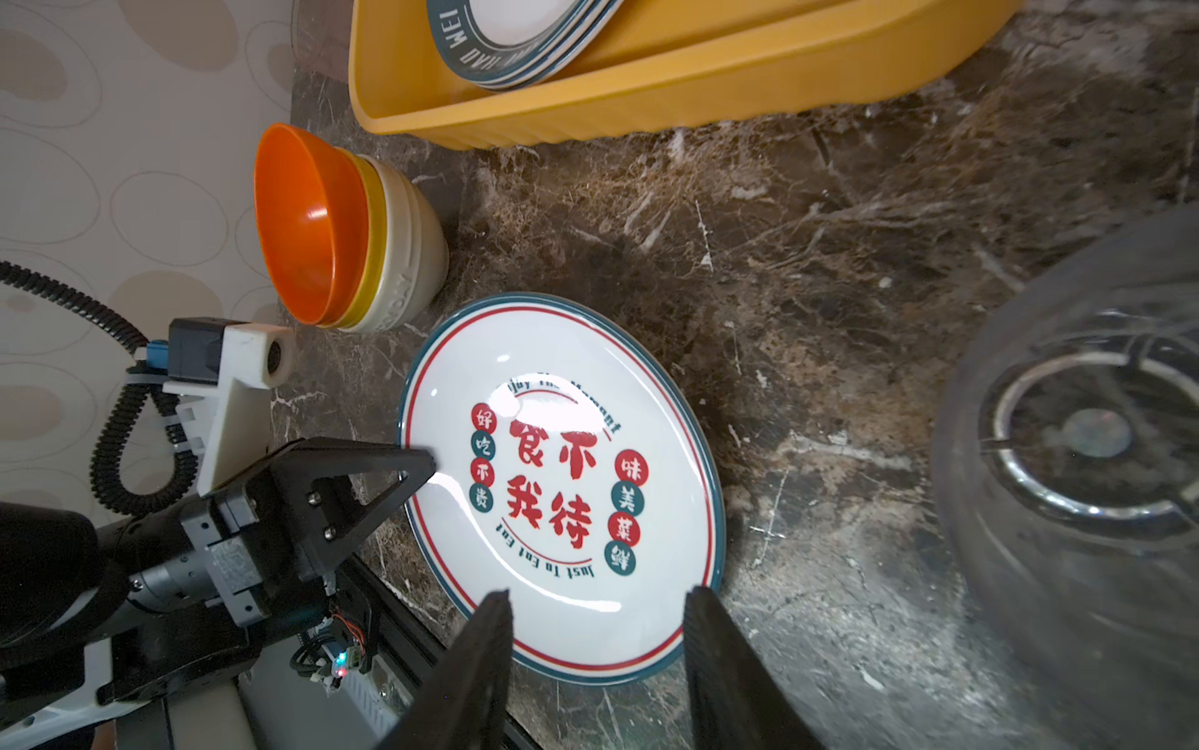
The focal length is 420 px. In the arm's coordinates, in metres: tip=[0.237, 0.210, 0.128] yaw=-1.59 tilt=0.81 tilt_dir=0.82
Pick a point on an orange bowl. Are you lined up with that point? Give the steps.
Orange bowl: at (289, 217)
Going straight down, the gripper lands at: (757, 501)
Offset right in the picture: about -0.286 m
Offset up in the picture: about 0.161 m
Picture right, in the arm's axes = (cos(yaw), sin(yaw)) = (cos(-1.59), sin(-1.59)) = (-0.019, -1.000)
Picture up, in the arm's axes = (-sin(yaw), cos(yaw)) = (1.000, -0.019)
Move = offset right * picture right + offset up * picture up = -0.286 * (-0.019, -1.000) + 0.161 * (1.000, -0.019) = (0.166, 0.283) m
Goal = tip + move = (0.237, 0.210) + (0.166, 0.283) = (0.403, 0.493) m
Length of the move = sqrt(0.166^2 + 0.283^2) = 0.328 m
Lined up (within 0.02 m)? 0.328 >= 0.02, so no
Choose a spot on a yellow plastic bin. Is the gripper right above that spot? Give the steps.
Yellow plastic bin: at (684, 60)
Going straight down, the gripper lands at: (757, 501)
Offset right in the picture: about 0.003 m
Offset up in the picture: about 0.143 m
Picture right, in the arm's axes = (cos(yaw), sin(yaw)) = (cos(-1.59), sin(-1.59)) = (-0.019, -1.000)
Picture up, in the arm's axes = (-sin(yaw), cos(yaw)) = (1.000, -0.019)
Move = offset right * picture right + offset up * picture up = 0.003 * (-0.019, -1.000) + 0.143 * (1.000, -0.019) = (0.143, -0.006) m
Goal = tip + move = (0.237, 0.210) + (0.143, -0.006) = (0.380, 0.204) m
Length of the move = sqrt(0.143^2 + (-0.006)^2) = 0.143 m
Lined up (within 0.02 m)? 0.143 >= 0.02, so no
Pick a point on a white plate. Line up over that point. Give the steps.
White plate: at (543, 407)
Going straight down, the gripper lands at: (757, 501)
Offset right in the picture: about -0.102 m
Offset up in the picture: about 0.038 m
Picture right, in the arm's axes = (cos(yaw), sin(yaw)) = (cos(-1.59), sin(-1.59)) = (-0.019, -1.000)
Picture up, in the arm's axes = (-sin(yaw), cos(yaw)) = (1.000, -0.019)
Move = offset right * picture right + offset up * picture up = -0.102 * (-0.019, -1.000) + 0.038 * (1.000, -0.019) = (0.040, 0.101) m
Goal = tip + move = (0.237, 0.210) + (0.040, 0.101) = (0.277, 0.311) m
Length of the move = sqrt(0.040^2 + 0.101^2) = 0.109 m
Lined up before the move (within 0.02 m)? 0.109 >= 0.02, so no
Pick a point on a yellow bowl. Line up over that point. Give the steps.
Yellow bowl: at (376, 204)
Going straight down, the gripper lands at: (757, 501)
Offset right in the picture: about -0.200 m
Offset up in the picture: about 0.153 m
Picture right, in the arm's axes = (cos(yaw), sin(yaw)) = (cos(-1.59), sin(-1.59)) = (-0.019, -1.000)
Picture up, in the arm's axes = (-sin(yaw), cos(yaw)) = (1.000, -0.019)
Move = offset right * picture right + offset up * picture up = -0.200 * (-0.019, -1.000) + 0.153 * (1.000, -0.019) = (0.157, 0.197) m
Goal = tip + move = (0.237, 0.210) + (0.157, 0.197) = (0.394, 0.407) m
Length of the move = sqrt(0.157^2 + 0.197^2) = 0.252 m
Lined up before the move (within 0.02 m)? 0.252 >= 0.02, so no
